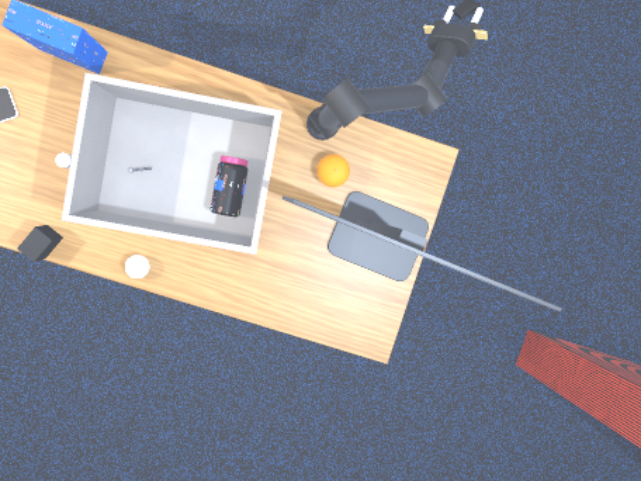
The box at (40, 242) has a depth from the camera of 4 ft.
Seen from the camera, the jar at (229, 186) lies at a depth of 4 ft.
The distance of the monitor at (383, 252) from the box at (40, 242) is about 3 ft.
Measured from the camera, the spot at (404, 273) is 5 ft away.
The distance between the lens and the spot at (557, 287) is 8 ft.
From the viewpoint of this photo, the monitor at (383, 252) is 5 ft away.
